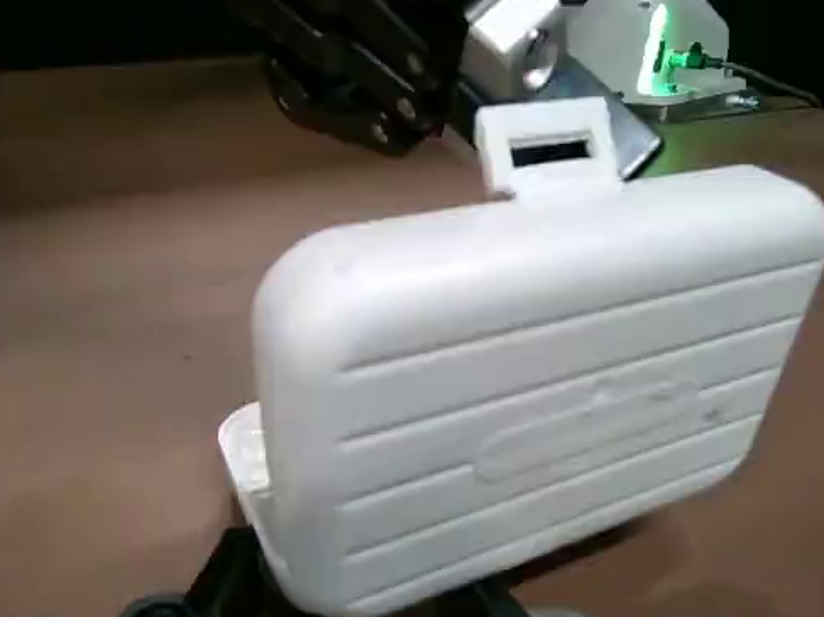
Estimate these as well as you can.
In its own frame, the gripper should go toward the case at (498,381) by 2.4cm to the right and 5.4cm up.
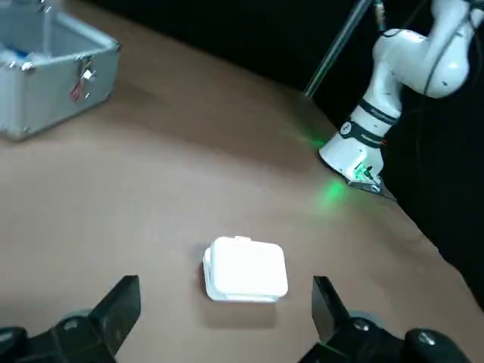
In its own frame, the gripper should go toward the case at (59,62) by 26.1cm to the left and 19.3cm up.
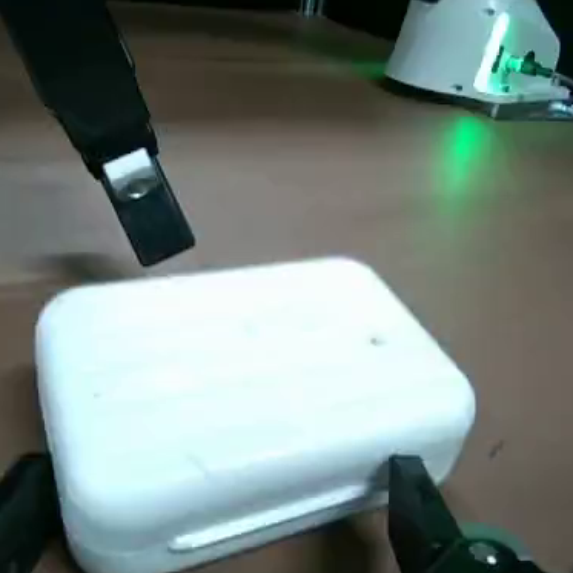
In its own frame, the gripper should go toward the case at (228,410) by 0.2cm to the right and 2.2cm up.
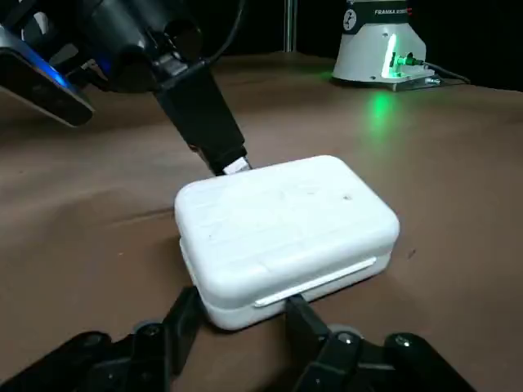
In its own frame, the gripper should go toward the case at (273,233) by 1.3cm to the right and 3.7cm up.
